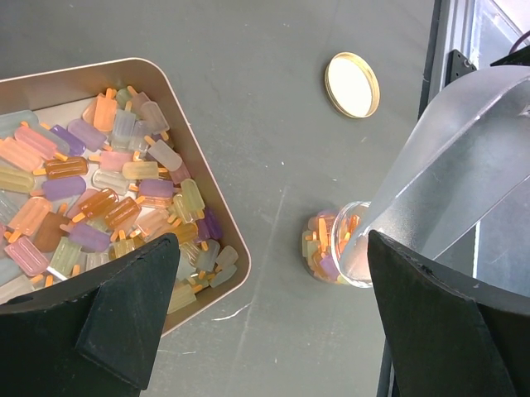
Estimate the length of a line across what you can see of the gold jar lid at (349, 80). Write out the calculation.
True span ≈ 8.7 cm
Opposite edges: (336, 55), (367, 116)
Span in pixels = √((367 - 336)² + (116 - 55)²) = 68 px
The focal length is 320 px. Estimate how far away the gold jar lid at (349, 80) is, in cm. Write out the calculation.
Depth = focal length × true span / span in pixels = 320 × 8.7 / 68 = 40.9 cm
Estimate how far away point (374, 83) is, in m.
0.428
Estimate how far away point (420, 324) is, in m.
0.095
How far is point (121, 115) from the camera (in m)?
0.258
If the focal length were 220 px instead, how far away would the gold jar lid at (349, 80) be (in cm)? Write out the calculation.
Depth = focal length × true span / span in pixels = 220 × 8.7 / 68 = 28.1 cm
